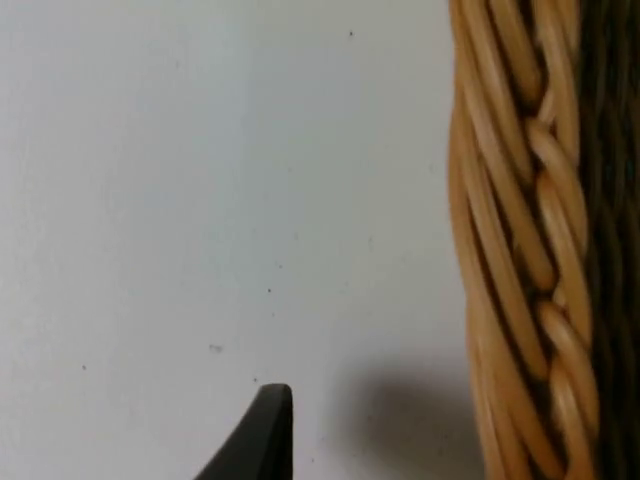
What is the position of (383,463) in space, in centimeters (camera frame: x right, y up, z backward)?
(1.4, -5.1, -14.8)

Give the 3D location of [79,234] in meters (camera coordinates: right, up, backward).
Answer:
(-0.055, 0.004, -0.139)

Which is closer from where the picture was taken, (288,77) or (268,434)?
(268,434)

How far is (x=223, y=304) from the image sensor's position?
14.3 cm

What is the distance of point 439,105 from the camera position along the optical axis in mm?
150

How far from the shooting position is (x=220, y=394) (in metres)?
0.14

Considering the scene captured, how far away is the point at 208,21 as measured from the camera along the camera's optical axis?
14.4 cm

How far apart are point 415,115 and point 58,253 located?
0.09 meters

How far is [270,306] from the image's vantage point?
145mm

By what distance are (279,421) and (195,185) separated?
0.219 feet

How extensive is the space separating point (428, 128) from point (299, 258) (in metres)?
0.04

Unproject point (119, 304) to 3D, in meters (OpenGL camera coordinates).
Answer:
(-0.046, -0.012, -0.140)

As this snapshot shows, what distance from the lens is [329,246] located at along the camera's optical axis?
14.6 cm

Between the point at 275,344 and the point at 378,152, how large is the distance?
0.05 meters

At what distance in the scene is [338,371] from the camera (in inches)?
5.76

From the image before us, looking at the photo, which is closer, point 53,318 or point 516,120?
point 516,120

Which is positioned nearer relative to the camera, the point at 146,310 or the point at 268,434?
the point at 268,434

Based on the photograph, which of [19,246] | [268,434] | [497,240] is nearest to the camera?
[268,434]

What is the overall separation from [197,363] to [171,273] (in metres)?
0.02

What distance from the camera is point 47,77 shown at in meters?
0.14

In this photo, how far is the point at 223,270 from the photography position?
0.14m

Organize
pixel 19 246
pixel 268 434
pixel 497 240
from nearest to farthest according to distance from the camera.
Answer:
pixel 268 434 < pixel 497 240 < pixel 19 246
